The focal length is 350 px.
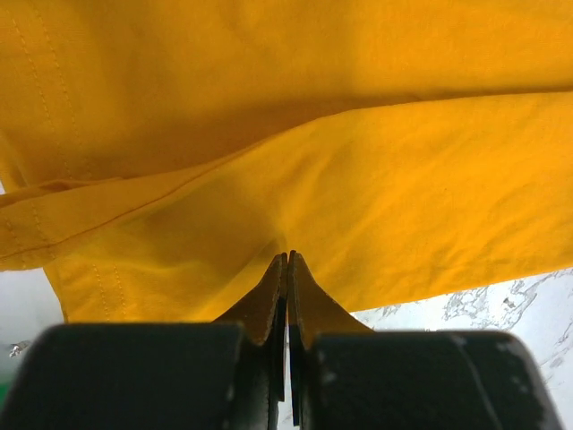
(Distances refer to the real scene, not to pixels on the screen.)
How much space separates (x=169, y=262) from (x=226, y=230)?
0.03 meters

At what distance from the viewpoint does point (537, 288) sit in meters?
0.23

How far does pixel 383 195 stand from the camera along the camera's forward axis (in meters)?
0.16

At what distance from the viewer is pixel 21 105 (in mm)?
108

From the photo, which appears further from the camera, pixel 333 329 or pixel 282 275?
pixel 282 275

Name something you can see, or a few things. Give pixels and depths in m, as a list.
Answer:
- yellow cloth (290,215): 0.149 m

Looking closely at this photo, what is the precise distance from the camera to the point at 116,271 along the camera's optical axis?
140 mm

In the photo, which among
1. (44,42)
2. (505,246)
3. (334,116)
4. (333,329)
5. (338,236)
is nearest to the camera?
(333,329)

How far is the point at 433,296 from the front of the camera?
0.636 feet

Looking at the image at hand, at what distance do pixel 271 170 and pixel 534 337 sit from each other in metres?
0.25

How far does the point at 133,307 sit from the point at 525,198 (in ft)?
0.65

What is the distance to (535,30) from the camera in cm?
14.1

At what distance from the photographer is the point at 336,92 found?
13.3cm

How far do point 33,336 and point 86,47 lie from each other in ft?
0.42

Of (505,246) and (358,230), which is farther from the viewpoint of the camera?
(505,246)

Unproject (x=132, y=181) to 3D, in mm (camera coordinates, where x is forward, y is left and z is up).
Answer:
(115, 53, 11)

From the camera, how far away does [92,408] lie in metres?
0.03

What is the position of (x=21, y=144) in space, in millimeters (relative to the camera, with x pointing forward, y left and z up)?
(112, 87, 23)
